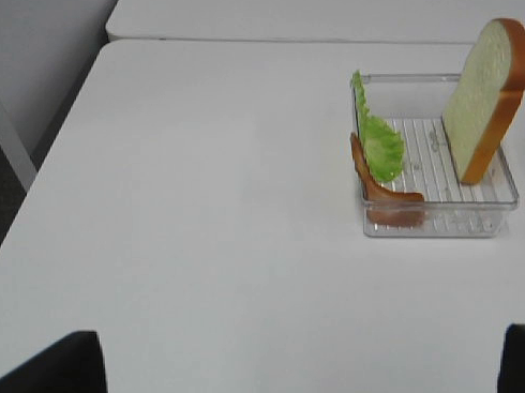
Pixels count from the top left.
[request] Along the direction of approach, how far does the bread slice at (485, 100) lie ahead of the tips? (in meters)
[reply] That'd be 0.386 meters.
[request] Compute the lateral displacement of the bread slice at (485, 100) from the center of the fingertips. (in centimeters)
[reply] Probably 17.2 centimeters to the right.
